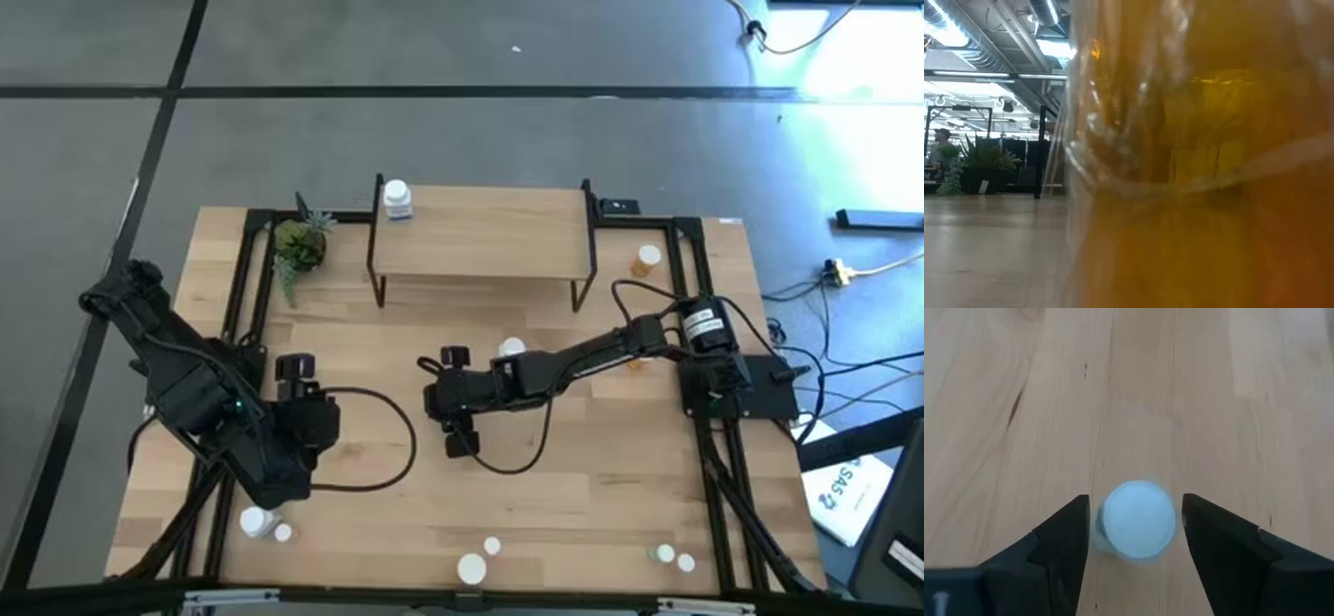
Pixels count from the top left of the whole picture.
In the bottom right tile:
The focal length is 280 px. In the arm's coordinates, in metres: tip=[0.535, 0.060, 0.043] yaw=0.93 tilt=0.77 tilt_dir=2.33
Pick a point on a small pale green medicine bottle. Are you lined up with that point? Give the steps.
Small pale green medicine bottle: at (1137, 519)
Where the gripper would land if it went straight down: (1141, 506)
Offset right in the image ≈ -0.006 m
Offset up in the image ≈ -0.008 m
Image right, in the arm's axes = (cos(yaw), sin(yaw)) = (cos(0.93), sin(0.93)) = (0.598, 0.802)
Image up, in the arm's axes = (-sin(yaw), cos(yaw)) = (-0.802, 0.598)
Move = offset right × image right + offset up × image up = -0.006 × (0.598, 0.802) + (-0.008) × (-0.802, 0.598) = (0.003, -0.010) m
Target = tip + move = (0.535, 0.060) + (0.003, -0.010) = (0.538, 0.050) m
Length of the move = √(0.003² + (-0.010)²) = 0.010 m
Lined up (within 0.02 m)? 0.010 < 0.02, so yes
